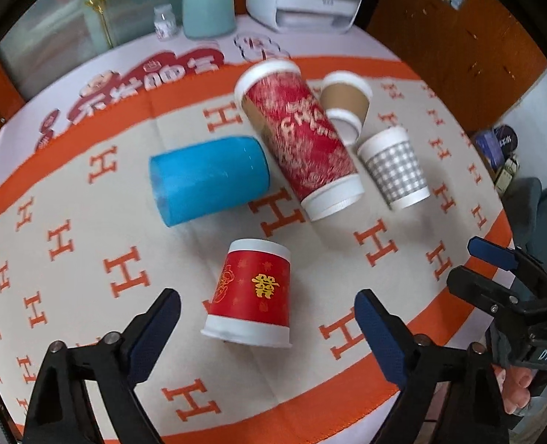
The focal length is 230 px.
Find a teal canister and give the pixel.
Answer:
[207, 7]

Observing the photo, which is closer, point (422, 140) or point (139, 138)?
point (139, 138)

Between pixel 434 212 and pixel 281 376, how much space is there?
30.2 cm

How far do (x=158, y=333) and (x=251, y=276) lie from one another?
0.085m

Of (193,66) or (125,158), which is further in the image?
(193,66)

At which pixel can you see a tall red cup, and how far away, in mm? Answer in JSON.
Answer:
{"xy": [297, 138], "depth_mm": 197}

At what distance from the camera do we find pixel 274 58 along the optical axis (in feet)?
1.124

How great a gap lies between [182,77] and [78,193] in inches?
9.56

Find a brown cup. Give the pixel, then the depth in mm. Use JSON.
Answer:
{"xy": [345, 103], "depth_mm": 240}

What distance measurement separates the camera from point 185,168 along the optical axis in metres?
0.175

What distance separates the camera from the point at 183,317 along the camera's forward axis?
0.629 ft

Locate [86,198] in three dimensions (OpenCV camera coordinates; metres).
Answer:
(-0.235, -0.033, 0.212)

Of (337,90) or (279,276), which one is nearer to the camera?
(279,276)

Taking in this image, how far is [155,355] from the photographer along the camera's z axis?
0.246 feet

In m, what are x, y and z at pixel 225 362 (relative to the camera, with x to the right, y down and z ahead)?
(-0.045, 0.134, 0.183)

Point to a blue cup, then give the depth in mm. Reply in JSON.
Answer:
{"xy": [208, 178], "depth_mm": 181}

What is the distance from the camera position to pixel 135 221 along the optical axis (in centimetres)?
21.4

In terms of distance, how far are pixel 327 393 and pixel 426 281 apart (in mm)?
185

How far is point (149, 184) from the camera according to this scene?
230mm

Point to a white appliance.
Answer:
(302, 2)

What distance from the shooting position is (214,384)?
0.570ft

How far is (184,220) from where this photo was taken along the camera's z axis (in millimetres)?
193

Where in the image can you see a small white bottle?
(164,20)
